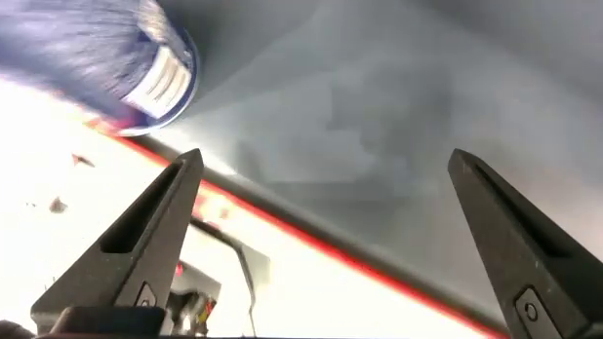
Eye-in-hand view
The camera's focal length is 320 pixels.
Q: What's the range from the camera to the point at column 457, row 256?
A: 17.9cm.
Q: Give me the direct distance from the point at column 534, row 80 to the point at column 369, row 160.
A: 11.5cm.
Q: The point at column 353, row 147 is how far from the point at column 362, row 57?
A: 5.3cm.
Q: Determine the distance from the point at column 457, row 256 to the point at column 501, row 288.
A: 9.1cm.
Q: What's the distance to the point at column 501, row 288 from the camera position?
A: 9.3cm.
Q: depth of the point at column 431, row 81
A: 19.0cm.
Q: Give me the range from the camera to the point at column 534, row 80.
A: 19.6cm.
